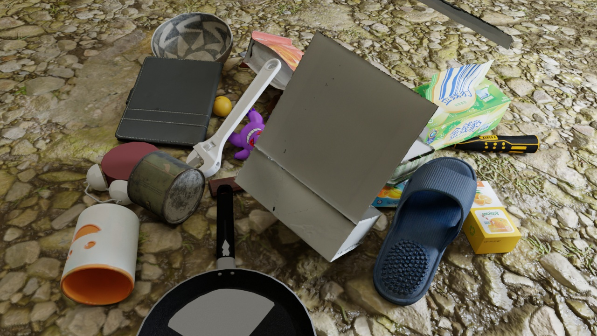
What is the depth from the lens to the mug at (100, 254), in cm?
55.4
